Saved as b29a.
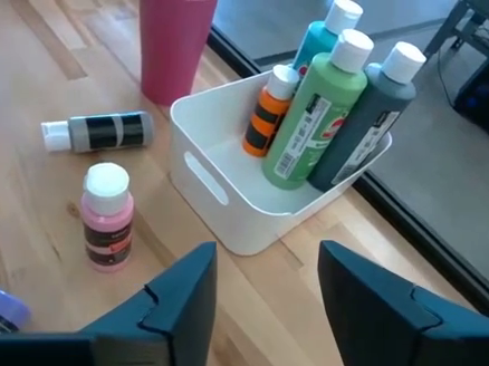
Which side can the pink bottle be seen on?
left

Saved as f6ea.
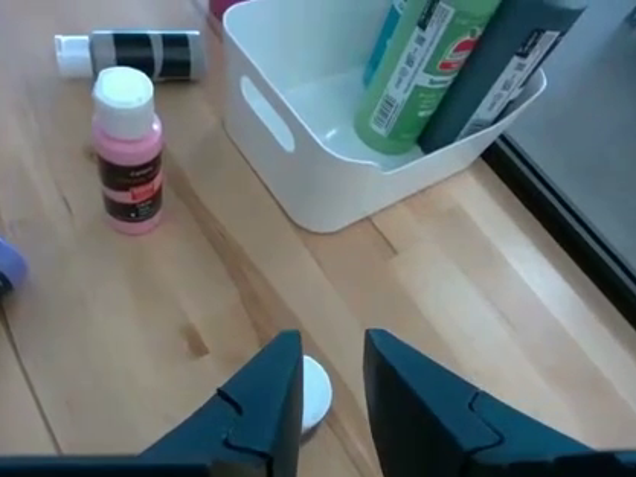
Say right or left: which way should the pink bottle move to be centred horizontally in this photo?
right

